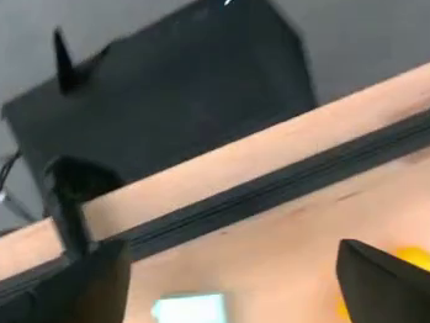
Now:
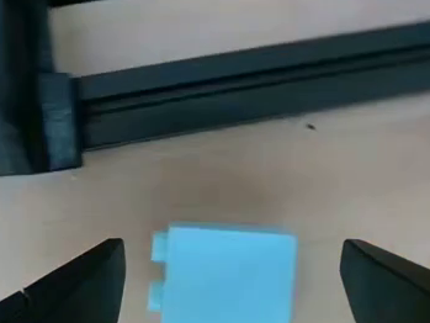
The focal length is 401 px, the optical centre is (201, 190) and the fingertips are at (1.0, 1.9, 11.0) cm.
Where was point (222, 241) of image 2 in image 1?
[182, 304]
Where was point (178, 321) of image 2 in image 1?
out of view
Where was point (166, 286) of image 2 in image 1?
out of view
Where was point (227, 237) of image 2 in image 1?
[184, 302]
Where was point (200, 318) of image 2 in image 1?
out of view
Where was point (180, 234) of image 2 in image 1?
[163, 303]
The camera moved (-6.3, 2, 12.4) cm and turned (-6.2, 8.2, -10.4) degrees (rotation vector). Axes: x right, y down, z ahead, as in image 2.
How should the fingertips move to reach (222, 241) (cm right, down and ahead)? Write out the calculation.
Match in image 1: (182, 304)
Lens distortion: small
Corrected for the turn = (182, 304) rotated by (6.2, -8.2, 10.4) degrees = (109, 250)
Parallax in x = 109 − 222 = -113 px
Pixels from centre = 109 − 201 = -92 px
Depth = (focal length × move right − pixels from centre × move ahead) ÷ parallax = (401 × (-6.3) − (-92) × 12.4) ÷ (-113) = (-2526.3 − (-1140.8)) ÷ (-113) = -1385.5 ÷ (-113) = 12.3 cm
Right of the camera = (x − centre x) × depth ÷ focal length = (222 − 201) × 12.3 ÷ 401 = 0.6 cm
Down from the camera = (y − centre y) × depth ÷ focal length = (241 − 190) × 12.3 ÷ 401 = 1.6 cm
From the fingertips = (right, down, depth) − fingertips = (0.6, 1.6, 12.3) − (1.0, 1.9, 11.0) = (-0.4, -0.3, 1.3) cm
Between the fingers? maybe
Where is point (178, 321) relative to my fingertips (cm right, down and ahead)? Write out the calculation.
Match in image 1: out of view, so can't triangulate
Estimated depth ≈ 11.9 cm
Right of the camera = (x − centre x) × depth ÷ focal length = (178 − 201) × 11.9 ÷ 401 = -0.7 cm
Down from the camera = (y − centre y) × depth ÷ focal length = (321 − 190) × 11.9 ÷ 401 = 3.9 cm
From the fingertips = (right, down, depth) − fingertips = (-0.7, 3.9, 11.9) − (1.0, 1.9, 11.0) = (-1.7, 2.0, 0.9) cm
Between the fingers? no
